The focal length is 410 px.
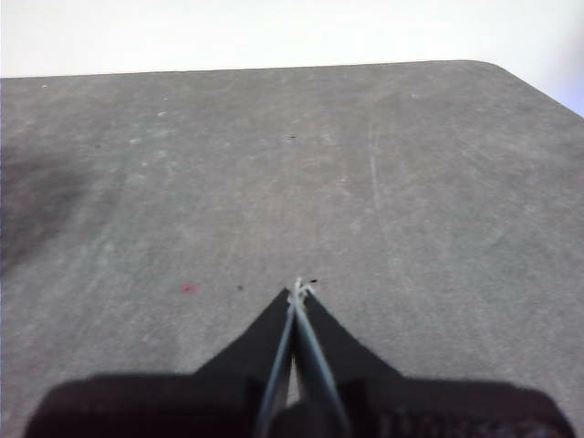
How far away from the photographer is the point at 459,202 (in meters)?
0.374

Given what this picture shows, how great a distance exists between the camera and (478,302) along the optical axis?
0.277 meters

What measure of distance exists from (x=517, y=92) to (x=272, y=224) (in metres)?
0.471

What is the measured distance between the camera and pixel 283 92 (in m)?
0.617

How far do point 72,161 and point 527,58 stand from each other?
0.729 m

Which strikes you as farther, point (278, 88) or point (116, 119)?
point (278, 88)

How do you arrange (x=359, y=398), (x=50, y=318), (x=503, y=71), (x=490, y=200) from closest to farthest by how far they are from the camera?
1. (x=359, y=398)
2. (x=50, y=318)
3. (x=490, y=200)
4. (x=503, y=71)

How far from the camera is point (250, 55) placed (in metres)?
0.685

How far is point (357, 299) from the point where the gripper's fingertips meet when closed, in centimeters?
15.4

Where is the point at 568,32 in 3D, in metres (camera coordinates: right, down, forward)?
(0.454, -0.313, 0.693)

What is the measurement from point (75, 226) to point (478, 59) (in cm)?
68.5

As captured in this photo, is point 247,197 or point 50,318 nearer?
point 50,318

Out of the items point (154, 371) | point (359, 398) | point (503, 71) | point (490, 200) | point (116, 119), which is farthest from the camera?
point (503, 71)

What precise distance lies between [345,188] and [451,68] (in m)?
0.446

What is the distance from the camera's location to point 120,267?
30.7 cm

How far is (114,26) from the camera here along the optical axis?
0.642 metres

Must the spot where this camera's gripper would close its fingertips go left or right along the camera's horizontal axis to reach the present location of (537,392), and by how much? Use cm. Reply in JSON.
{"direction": "right", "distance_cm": 3.3}

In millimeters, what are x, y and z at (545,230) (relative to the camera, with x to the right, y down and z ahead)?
(202, 11, 339)

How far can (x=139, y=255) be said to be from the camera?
318 millimetres

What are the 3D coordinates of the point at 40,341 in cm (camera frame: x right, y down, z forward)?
(-15.9, 7.6, 25.4)

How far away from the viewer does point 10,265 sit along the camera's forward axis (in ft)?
1.015

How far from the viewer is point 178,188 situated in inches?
15.66

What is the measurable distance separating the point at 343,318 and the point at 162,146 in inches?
12.30

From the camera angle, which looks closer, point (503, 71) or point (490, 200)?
point (490, 200)

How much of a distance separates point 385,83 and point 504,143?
23.8 cm

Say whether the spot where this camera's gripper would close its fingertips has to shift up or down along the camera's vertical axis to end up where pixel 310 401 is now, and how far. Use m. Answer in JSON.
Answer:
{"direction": "down", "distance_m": 0.017}

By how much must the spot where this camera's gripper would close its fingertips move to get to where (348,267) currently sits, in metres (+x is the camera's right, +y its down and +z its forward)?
(0.036, 0.011, 0.172)
